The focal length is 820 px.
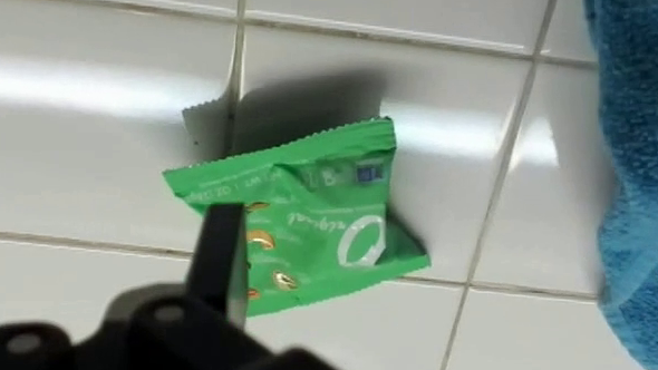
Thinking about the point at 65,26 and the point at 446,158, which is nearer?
the point at 65,26

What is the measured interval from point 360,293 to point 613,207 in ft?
0.409

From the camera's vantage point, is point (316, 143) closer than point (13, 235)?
Yes

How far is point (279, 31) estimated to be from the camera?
11.72 inches

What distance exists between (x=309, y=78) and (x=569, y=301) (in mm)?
161

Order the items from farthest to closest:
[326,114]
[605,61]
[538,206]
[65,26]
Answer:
[538,206] > [326,114] > [65,26] > [605,61]

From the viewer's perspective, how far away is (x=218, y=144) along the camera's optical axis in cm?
32.4

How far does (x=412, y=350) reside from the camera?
0.390 metres

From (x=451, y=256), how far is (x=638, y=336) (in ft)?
0.267

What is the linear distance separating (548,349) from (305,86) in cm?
17.8

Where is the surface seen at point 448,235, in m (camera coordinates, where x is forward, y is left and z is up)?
(0.351, -0.051, -0.021)

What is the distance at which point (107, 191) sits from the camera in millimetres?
337

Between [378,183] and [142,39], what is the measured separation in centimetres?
10.4

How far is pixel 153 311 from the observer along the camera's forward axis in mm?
116

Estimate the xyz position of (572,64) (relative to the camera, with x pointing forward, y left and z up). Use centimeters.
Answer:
(30.7, -9.1, 4.6)

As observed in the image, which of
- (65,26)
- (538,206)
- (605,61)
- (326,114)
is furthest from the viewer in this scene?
(538,206)

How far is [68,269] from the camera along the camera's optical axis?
361mm

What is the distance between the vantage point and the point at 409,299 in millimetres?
372

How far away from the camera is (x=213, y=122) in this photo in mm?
319

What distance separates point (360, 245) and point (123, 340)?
8.58 inches

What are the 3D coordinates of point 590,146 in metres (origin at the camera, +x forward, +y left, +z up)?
(0.327, -0.104, 0.016)

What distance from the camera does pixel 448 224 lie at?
0.348 metres

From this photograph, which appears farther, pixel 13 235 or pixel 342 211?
pixel 13 235
